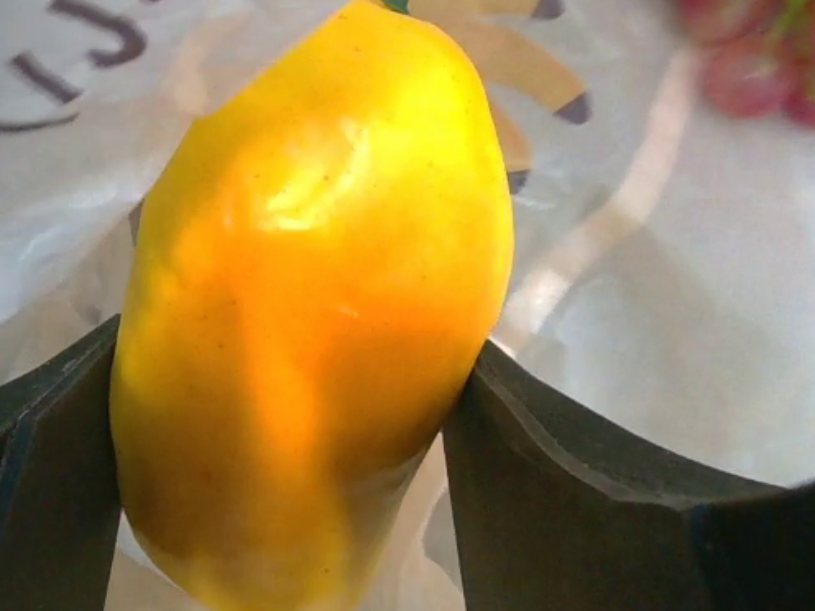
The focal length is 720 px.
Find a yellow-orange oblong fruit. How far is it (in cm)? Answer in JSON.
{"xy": [322, 263], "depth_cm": 9.8}
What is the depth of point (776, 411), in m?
0.18
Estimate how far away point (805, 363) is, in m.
0.18
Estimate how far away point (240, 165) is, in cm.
9.6
